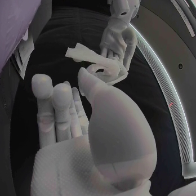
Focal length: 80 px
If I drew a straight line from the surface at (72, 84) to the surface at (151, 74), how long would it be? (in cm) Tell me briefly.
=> The distance is about 136.4 centimetres.
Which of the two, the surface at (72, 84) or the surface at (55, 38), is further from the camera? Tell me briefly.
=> That would be the surface at (55, 38).
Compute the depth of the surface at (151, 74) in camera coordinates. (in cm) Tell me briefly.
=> The surface at (151, 74) sits about 118.6 centimetres away.
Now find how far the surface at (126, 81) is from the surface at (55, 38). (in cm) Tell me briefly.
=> I'd say 94.7 centimetres.
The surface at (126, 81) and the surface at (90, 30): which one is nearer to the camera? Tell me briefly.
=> The surface at (126, 81) is in front.
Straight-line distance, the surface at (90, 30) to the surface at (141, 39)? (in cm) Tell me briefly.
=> Around 114.5 centimetres, point to point.
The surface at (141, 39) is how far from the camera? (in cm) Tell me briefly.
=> 137.0 centimetres, roughly.
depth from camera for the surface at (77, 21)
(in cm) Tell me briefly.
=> The camera is 109.4 centimetres from the surface at (77, 21).
